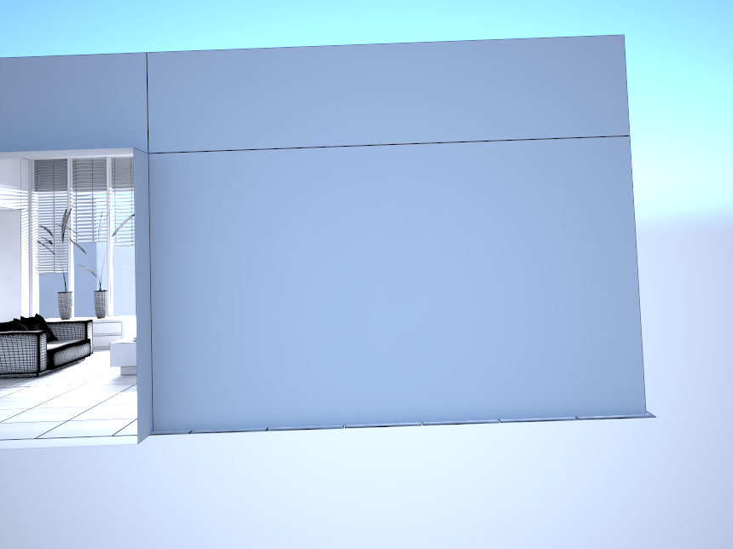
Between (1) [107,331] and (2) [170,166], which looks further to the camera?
(1) [107,331]

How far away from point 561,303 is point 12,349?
256 inches

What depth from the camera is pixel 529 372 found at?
6.04 meters

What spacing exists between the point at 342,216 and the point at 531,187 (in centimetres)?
154

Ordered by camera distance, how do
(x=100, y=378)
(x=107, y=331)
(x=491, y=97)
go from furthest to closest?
1. (x=107, y=331)
2. (x=100, y=378)
3. (x=491, y=97)

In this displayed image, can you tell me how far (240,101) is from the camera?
237 inches

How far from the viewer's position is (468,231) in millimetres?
6017

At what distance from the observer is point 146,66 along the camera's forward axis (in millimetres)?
6038

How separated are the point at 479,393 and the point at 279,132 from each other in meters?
2.63

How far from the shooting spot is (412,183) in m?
6.01

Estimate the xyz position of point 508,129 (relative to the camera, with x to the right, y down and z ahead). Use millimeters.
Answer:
(1146, -1173, 5982)

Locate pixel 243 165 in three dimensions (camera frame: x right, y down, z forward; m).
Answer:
(-0.99, -0.88, 6.04)

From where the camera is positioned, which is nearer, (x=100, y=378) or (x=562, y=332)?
(x=562, y=332)

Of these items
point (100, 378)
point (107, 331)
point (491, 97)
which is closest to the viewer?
point (491, 97)

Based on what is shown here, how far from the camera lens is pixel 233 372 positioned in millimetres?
6104

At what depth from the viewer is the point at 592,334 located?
6020mm

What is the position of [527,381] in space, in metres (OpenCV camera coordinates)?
(1.28, 0.84, 6.05)

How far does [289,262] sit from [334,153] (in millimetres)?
949

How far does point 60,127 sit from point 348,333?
2877 mm

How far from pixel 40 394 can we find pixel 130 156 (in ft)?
17.6

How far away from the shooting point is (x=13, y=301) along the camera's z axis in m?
12.1

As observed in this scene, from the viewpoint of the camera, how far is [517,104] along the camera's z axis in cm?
597
